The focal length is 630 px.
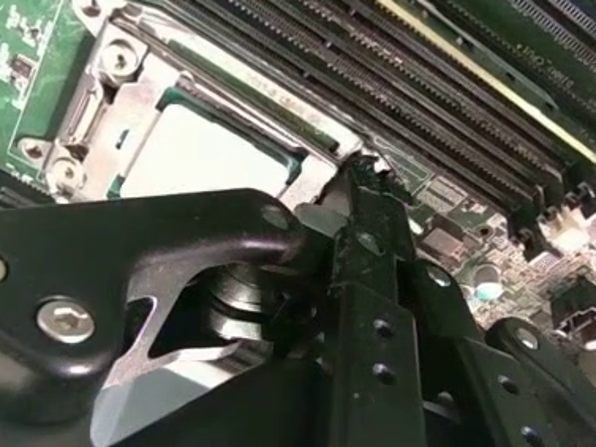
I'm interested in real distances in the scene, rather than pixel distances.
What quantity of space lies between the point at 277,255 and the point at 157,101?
7.8 cm

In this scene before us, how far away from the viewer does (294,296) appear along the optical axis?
11.3cm

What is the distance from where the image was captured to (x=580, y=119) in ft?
0.501

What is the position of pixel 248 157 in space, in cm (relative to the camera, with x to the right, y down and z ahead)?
(-1.3, -1.8, 17.4)

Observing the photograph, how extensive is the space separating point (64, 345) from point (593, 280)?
173 mm

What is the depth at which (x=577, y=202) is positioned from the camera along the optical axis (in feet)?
0.523

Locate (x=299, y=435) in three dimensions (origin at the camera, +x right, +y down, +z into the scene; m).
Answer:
(0.000, 0.025, 0.075)

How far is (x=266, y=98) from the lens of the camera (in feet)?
0.554

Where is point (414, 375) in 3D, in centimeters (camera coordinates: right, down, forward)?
(1.6, 2.0, 8.3)

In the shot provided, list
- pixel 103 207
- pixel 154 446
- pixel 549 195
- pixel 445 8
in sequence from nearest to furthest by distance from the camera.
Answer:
pixel 154 446 → pixel 103 207 → pixel 445 8 → pixel 549 195

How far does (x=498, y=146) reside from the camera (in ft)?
0.535

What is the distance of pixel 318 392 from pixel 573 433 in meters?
0.046

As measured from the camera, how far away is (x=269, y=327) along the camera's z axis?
110mm

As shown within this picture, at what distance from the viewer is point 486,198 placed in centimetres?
17.3

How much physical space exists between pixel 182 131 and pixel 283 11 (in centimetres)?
4.4

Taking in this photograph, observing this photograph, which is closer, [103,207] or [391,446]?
[391,446]

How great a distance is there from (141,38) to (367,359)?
0.362 ft

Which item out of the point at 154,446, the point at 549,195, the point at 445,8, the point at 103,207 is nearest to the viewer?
the point at 154,446

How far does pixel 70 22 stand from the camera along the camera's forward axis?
16.5 centimetres

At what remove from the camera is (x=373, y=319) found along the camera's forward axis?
91mm

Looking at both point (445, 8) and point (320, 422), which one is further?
point (445, 8)
